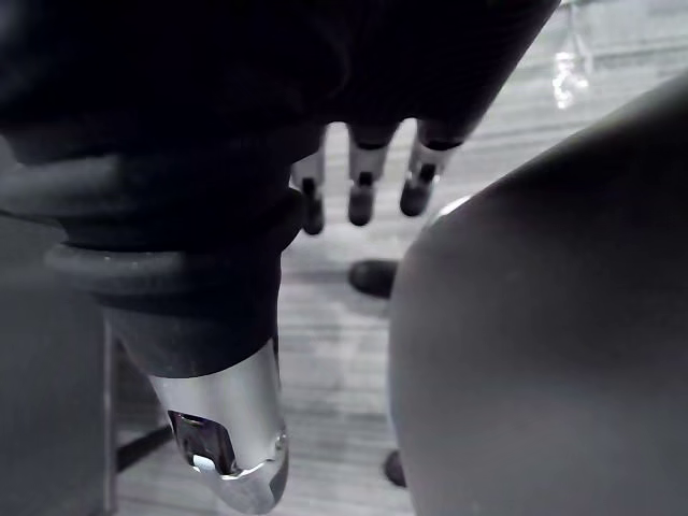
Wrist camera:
What depth would a depth sensor at the camera report for pixel 371,366? Measure in meters. Digits only. -> 0.543
What's the distance between pixel 670,172 and pixel 371,366? Measure in meters. Digits only. -> 0.501
Along the viewing direction, how far away is pixel 598,159? Measure in meters. Digits only. -> 0.095
In this picture, how far from the camera is pixel 670,172? Measure in meters. Digits only. -> 0.077
In this image, which is closer: pixel 665,112 or pixel 51,472? -> pixel 665,112
camera distance: pixel 581,30 less than pixel 591,224? -> No.
Can you measure pixel 665,112 to pixel 598,159? Measure in meters. Digits only. -> 0.018
how far is pixel 51,472 from pixel 591,224 in real life
Measure in meters. Digits only. -> 0.512
